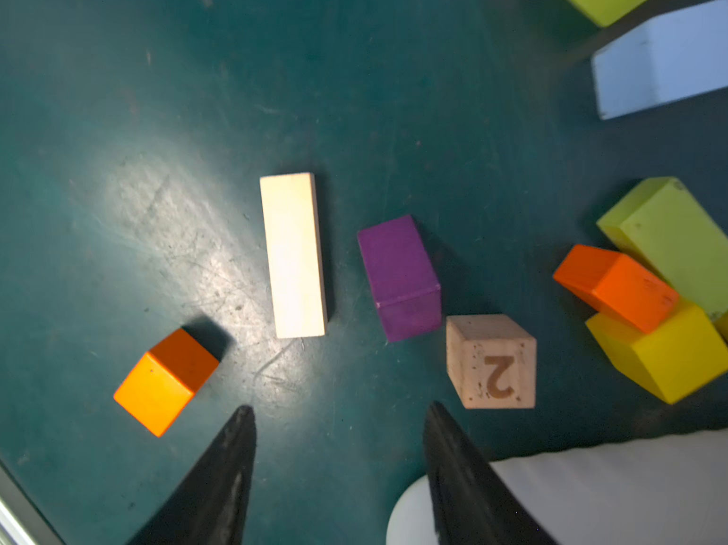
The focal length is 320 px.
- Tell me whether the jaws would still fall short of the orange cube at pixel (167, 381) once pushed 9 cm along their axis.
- no
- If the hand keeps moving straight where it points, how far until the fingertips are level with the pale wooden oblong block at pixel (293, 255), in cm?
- 7.2 cm
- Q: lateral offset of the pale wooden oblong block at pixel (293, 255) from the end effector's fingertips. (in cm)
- 2.0 cm left
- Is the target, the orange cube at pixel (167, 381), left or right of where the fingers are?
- left
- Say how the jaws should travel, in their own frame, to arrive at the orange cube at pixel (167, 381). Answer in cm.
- 7.8 cm left, 3.2 cm down, 4.3 cm forward
